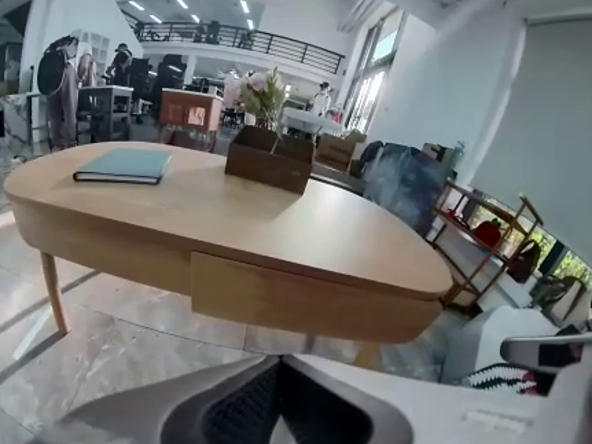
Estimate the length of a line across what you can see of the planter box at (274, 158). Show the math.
Physical size ≈ 18.4 cm
Endpoints: (229, 146), (310, 169)
Size in pixels = sqrt((310 - 229)^2 + (169 - 146)^2) = 84 px
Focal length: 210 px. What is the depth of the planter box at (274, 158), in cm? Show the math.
Depth = focal length * physical size / size in pixels = 210 * 18.4 / 84 = 46.0 cm
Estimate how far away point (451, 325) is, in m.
0.92
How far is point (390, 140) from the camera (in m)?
2.33
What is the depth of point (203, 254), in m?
0.23
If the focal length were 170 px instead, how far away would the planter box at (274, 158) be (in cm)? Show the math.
Depth = focal length * physical size / size in pixels = 170 * 18.4 / 84 = 37.2 cm
